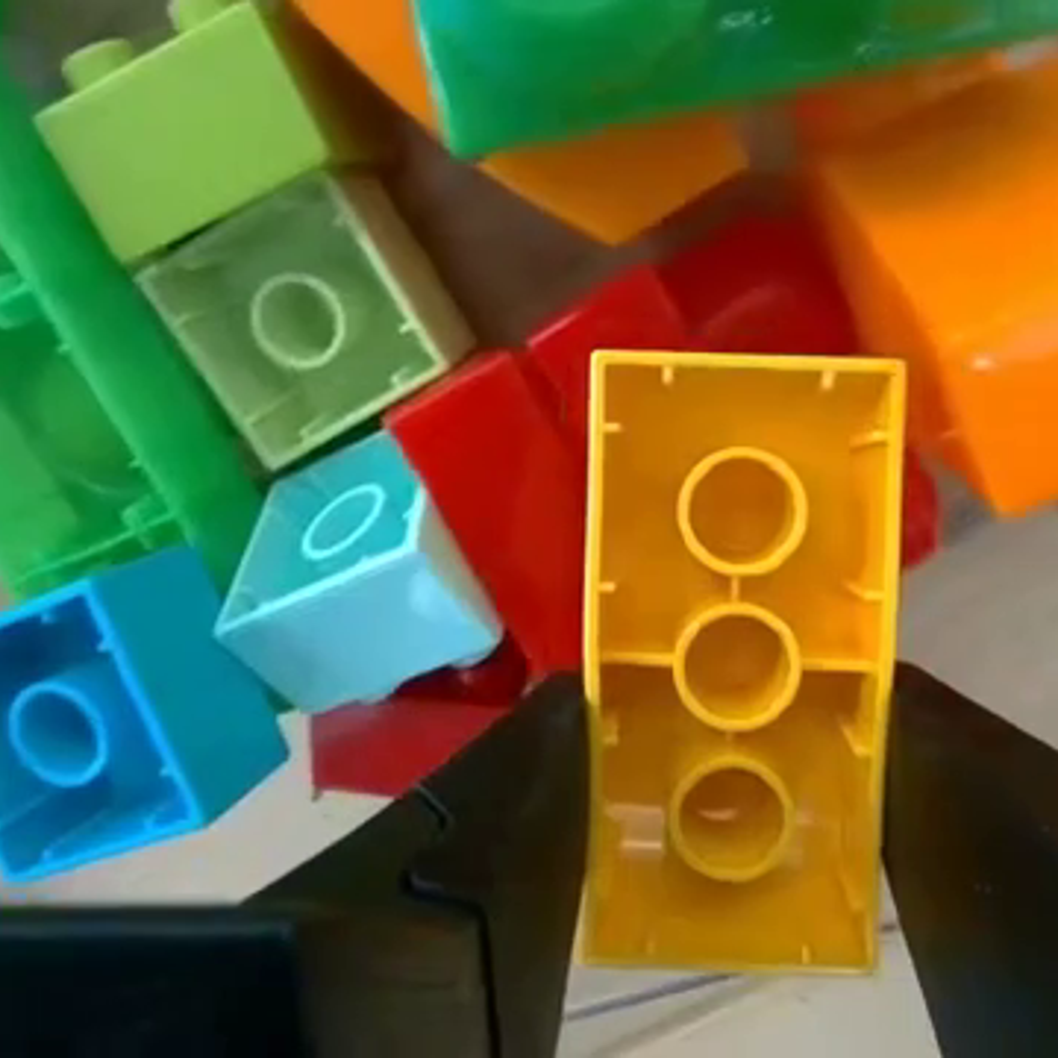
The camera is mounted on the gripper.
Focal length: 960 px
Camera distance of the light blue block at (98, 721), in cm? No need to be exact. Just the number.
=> 12
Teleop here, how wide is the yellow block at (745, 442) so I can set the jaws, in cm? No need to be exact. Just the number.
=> 3
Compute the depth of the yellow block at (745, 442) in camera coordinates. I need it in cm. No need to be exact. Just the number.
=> 10
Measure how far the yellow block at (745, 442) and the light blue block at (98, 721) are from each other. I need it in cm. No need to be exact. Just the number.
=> 9
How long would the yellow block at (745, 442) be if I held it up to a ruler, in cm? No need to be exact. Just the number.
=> 6
